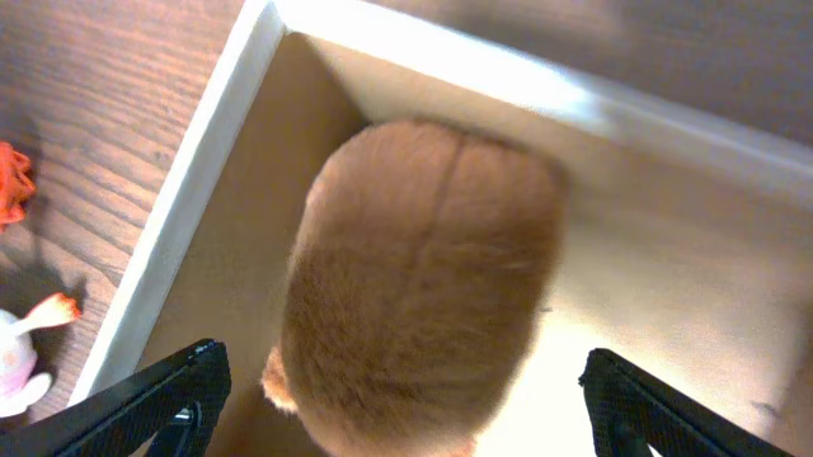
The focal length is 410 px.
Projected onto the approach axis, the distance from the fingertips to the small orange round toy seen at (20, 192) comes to 0.130 m.
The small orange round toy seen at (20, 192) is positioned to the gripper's left.
